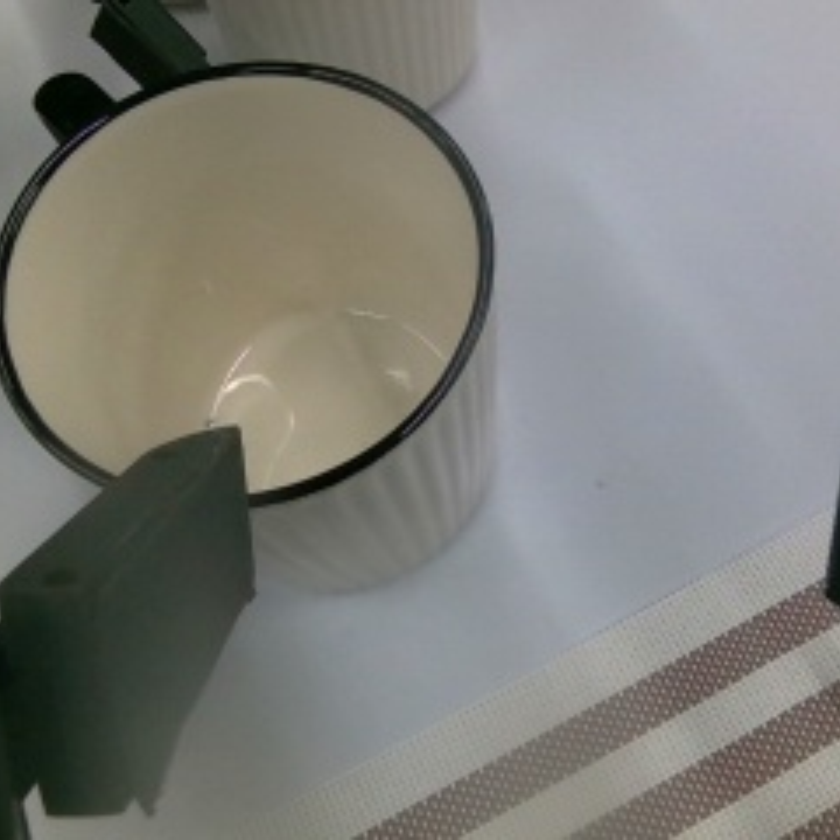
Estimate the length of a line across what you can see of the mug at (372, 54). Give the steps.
Real size ≈ 8.0 cm
Edge pixels: (229, 54), (474, 54)
Size in pixels = 474 - 229 = 245 px
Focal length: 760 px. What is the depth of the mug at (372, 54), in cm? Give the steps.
Distance from the camera = focal length * real size / size in pixels = 760 * 8.0 / 245 = 24.8 cm
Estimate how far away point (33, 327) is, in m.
0.133
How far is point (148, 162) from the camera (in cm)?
14.9
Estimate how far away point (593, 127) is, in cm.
25.7
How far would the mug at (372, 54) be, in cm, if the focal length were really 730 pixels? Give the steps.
Distance from the camera = focal length * real size / size in pixels = 730 * 8.0 / 245 = 23.8 cm
